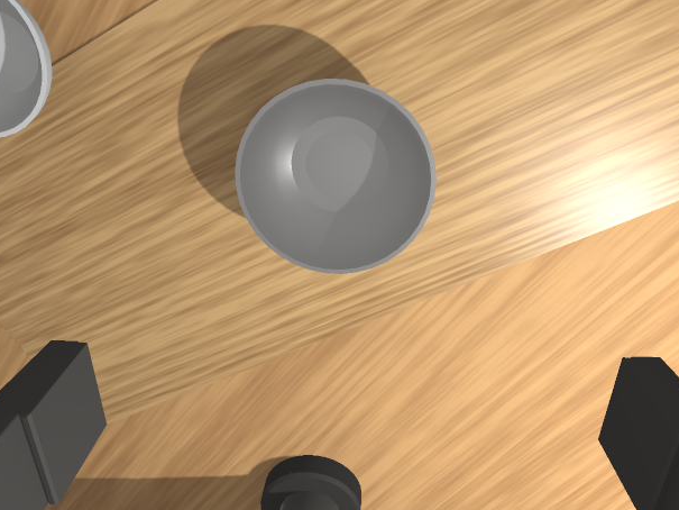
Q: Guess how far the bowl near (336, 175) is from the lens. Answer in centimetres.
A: 34.8 cm.
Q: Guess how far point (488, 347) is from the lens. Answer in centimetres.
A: 40.3 cm.
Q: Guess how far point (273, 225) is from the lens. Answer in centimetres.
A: 33.9 cm.
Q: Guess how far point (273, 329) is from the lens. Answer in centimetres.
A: 40.9 cm.
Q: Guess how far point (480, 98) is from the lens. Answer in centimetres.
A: 32.4 cm.
